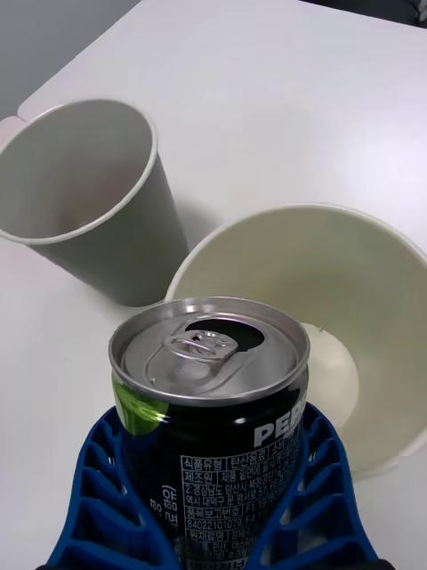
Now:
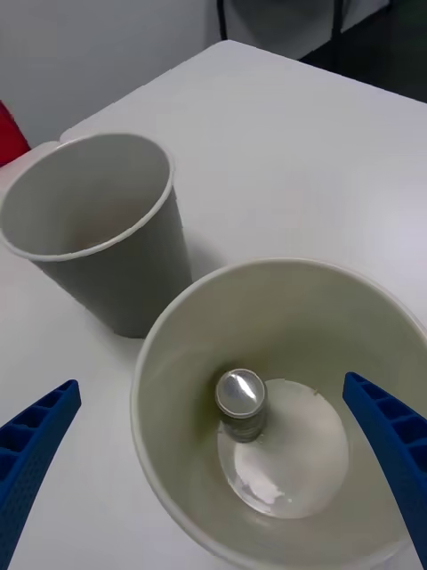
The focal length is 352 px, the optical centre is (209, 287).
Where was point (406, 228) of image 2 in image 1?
[389, 158]
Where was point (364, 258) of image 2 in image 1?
[351, 195]
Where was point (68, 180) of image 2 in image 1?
[46, 156]
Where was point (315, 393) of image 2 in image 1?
[320, 329]
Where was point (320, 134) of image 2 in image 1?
[292, 70]
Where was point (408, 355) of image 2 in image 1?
[411, 281]
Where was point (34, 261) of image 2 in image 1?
[33, 245]
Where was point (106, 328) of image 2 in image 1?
[109, 300]
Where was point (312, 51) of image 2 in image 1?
out of view
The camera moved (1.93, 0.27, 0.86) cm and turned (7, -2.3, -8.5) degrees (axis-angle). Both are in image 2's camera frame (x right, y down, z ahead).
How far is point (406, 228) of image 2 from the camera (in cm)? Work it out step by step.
In image 1: (389, 158)
Lens distortion: small
Corrected for the turn = (389, 158) rotated by (-7, 2.3, 8.5) degrees = (415, 231)
Shift in x = 415 - 406 = 9 px, too small to triangulate
Estimated depth ≈ 55.6 cm
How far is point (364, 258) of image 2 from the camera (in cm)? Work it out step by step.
In image 1: (351, 195)
Lens distortion: small
Corrected for the turn = (351, 195) rotated by (-7, 2.3, 8.5) degrees = (373, 261)
Shift in x = 373 - 364 = 9 px, too small to triangulate
Estimated depth ≈ 53.8 cm
